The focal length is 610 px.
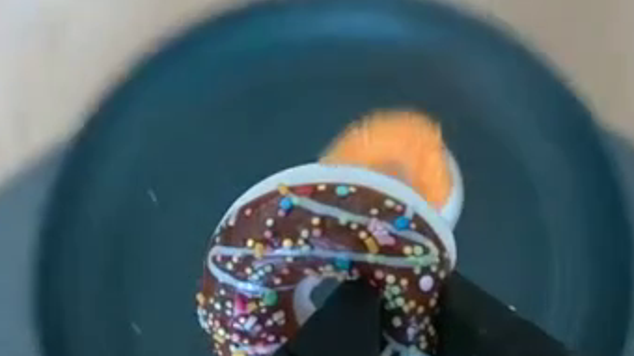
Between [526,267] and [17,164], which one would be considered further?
[17,164]

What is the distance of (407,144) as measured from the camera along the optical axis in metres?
0.203

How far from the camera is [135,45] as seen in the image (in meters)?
0.273

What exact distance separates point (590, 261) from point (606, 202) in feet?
0.067

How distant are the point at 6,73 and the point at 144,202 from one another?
0.105 metres

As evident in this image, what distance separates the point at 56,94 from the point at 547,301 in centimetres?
21.6

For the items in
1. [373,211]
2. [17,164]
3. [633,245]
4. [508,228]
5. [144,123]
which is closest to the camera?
[373,211]

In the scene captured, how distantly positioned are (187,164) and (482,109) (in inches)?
4.39

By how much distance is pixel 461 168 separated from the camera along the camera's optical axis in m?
0.218

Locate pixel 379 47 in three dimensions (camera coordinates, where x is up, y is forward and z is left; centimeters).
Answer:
(4.9, 22.8, -2.4)

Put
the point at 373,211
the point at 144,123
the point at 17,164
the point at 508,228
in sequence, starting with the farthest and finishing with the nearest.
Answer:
1. the point at 17,164
2. the point at 144,123
3. the point at 508,228
4. the point at 373,211

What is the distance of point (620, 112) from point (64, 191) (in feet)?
0.693

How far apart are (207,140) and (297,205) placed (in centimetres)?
14.5

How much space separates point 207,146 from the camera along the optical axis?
0.234 metres

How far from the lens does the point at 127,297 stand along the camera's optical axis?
0.701 ft

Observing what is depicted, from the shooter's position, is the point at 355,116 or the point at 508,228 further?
the point at 355,116

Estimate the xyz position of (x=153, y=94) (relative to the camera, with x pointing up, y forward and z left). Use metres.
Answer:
(0.031, 0.228, 0.060)

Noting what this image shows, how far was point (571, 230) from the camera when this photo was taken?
20.0 cm

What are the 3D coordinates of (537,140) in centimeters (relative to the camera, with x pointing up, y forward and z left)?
(1.3, 21.1, -7.8)

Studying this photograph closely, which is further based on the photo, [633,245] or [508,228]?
[508,228]

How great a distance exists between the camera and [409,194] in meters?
0.097

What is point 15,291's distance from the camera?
229 mm

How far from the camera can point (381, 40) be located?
0.746ft
